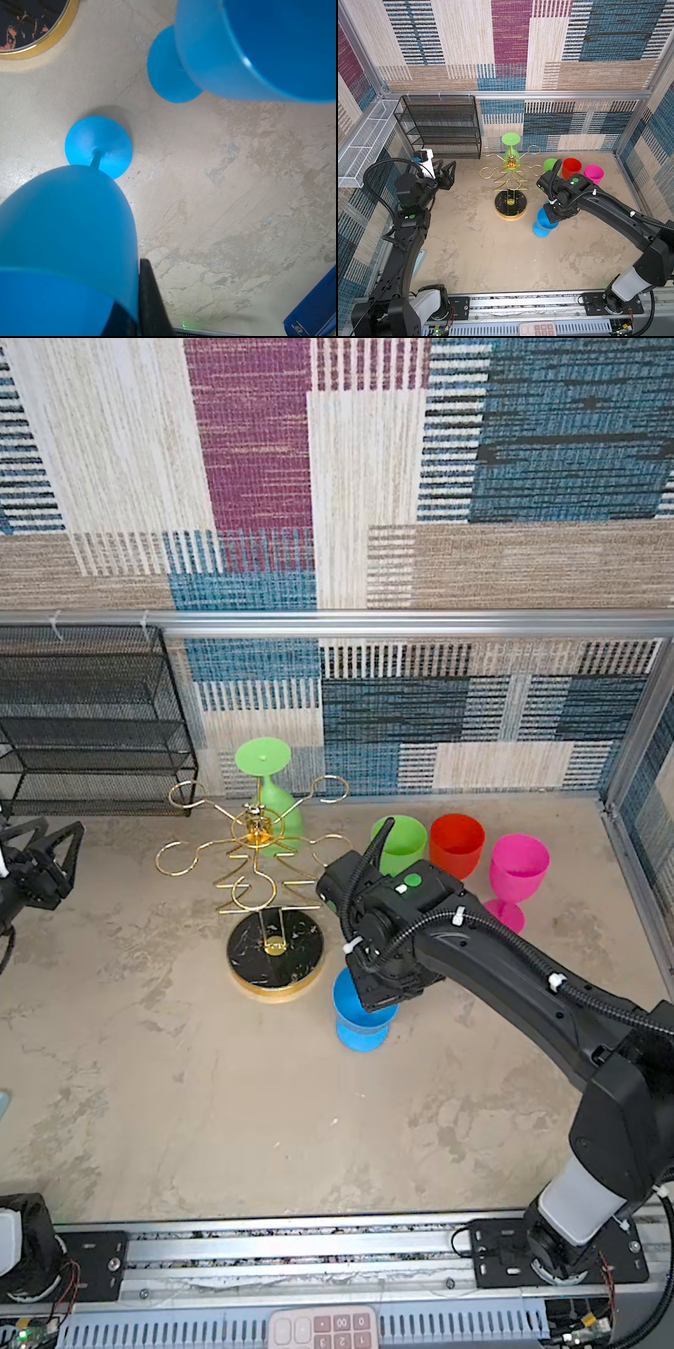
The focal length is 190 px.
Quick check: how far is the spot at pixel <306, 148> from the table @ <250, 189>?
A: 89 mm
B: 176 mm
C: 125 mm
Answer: A
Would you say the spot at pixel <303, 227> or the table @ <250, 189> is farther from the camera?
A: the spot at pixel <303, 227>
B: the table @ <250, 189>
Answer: A
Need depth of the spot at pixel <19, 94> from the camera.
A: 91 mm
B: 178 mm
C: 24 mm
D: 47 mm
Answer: B
